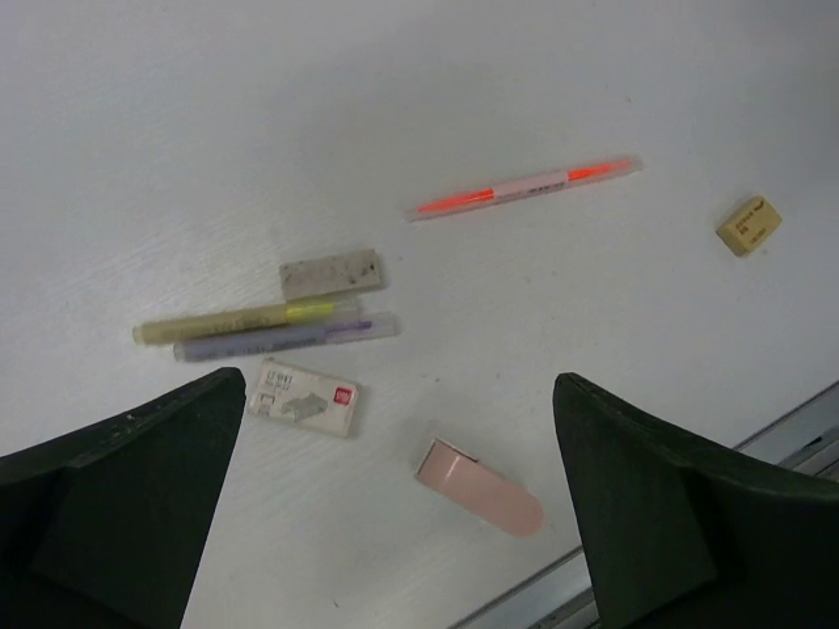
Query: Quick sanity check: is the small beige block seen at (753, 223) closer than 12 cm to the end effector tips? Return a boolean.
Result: false
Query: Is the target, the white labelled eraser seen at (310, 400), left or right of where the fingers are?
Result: left
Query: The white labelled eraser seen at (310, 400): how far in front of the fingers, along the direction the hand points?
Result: roughly 56 mm
